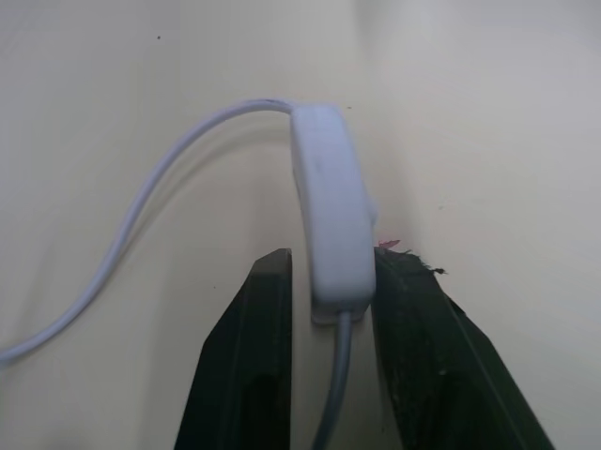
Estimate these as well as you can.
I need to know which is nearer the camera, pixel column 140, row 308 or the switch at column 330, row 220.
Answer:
The switch at column 330, row 220
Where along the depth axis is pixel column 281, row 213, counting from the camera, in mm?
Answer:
120 millimeters
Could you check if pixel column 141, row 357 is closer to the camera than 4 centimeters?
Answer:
No
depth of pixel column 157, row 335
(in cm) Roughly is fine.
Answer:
11 centimeters
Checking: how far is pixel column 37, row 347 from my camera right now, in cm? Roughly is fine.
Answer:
12 centimeters
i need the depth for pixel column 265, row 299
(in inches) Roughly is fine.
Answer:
3 inches
